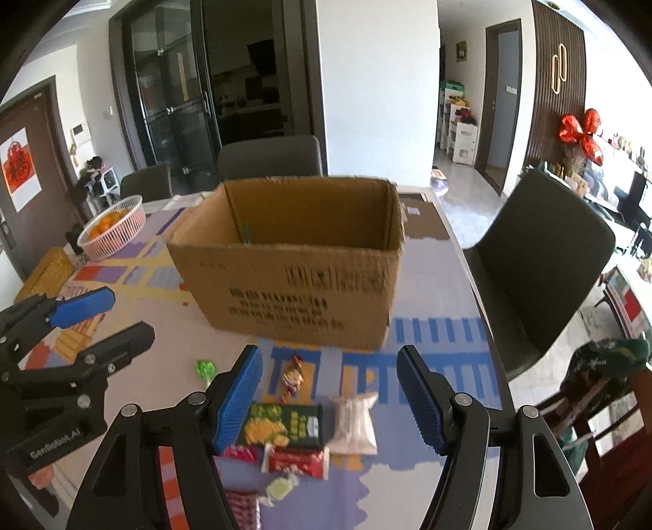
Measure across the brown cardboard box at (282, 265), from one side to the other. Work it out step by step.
True span ≈ 20.4 cm
Edge pixels: (275, 338), (291, 177)
Span in the image = sqrt((291 - 275)^2 + (338 - 177)^2) = 162 px
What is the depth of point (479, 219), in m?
1.886
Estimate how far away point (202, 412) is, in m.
0.068
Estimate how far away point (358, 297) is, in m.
0.219
